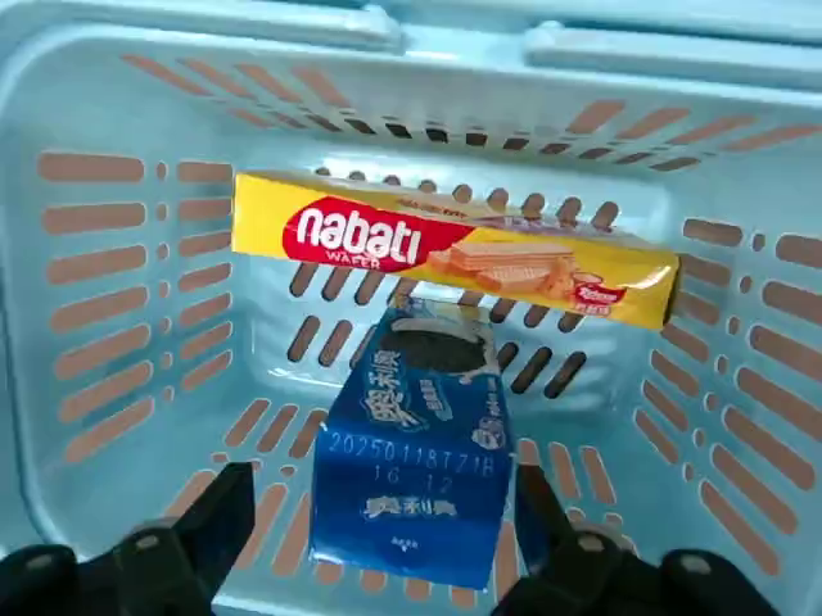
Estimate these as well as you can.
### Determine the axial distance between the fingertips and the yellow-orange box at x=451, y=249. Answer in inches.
Approximately 2.6 in.

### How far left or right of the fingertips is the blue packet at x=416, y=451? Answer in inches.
0.4 in right.

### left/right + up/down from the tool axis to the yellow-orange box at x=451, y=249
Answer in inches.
0.9 in right / 2.8 in up.

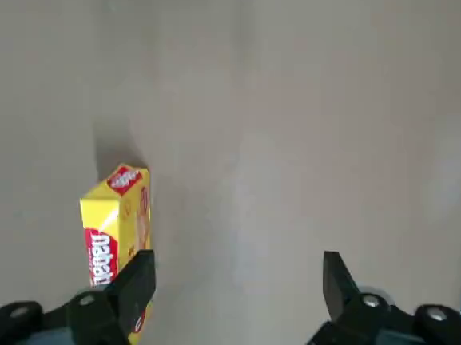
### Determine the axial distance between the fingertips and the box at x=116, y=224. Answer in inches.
Approximately 5.1 in.

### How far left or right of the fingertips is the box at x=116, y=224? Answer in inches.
5.0 in left.

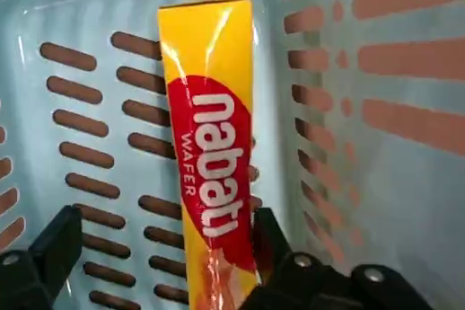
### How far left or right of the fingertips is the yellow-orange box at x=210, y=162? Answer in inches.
0.7 in right.

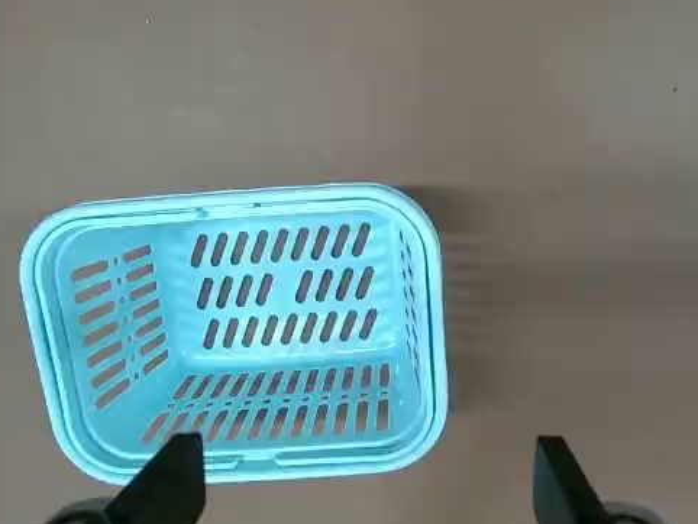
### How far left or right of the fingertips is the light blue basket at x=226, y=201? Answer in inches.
5.0 in left.

